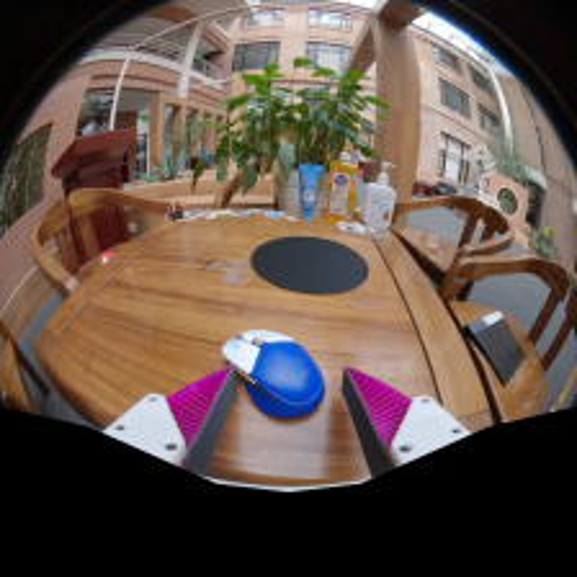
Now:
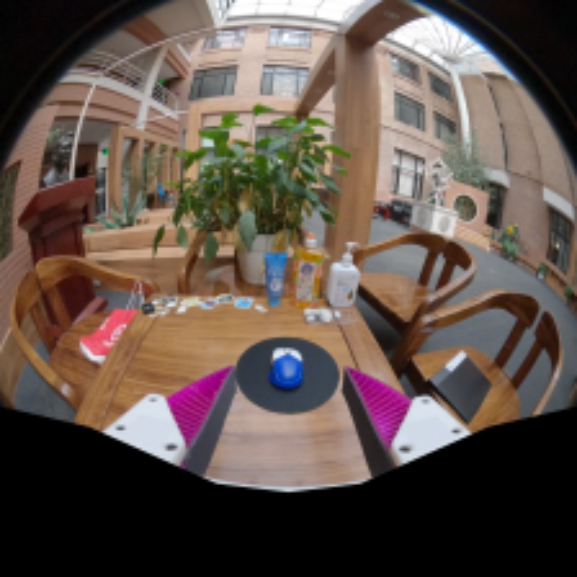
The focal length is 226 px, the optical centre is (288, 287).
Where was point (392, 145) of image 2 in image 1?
[439, 128]
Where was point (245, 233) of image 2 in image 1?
[284, 161]
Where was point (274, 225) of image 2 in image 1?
[314, 161]
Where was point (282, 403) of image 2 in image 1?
[297, 282]
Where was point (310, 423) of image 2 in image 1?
[328, 305]
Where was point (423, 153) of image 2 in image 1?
[469, 140]
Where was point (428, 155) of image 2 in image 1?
[474, 143]
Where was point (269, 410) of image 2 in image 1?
[281, 286]
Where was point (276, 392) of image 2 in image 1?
[294, 273]
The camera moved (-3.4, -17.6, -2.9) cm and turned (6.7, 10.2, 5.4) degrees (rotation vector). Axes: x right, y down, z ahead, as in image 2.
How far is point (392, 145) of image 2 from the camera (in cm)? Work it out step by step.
Match in image 1: (439, 128)
Lens distortion: too large to triangulate
Depth ~ 532.7 cm
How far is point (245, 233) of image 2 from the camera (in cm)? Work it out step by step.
Match in image 1: (284, 161)
Lens distortion: too large to triangulate
Depth ~ 83.2 cm
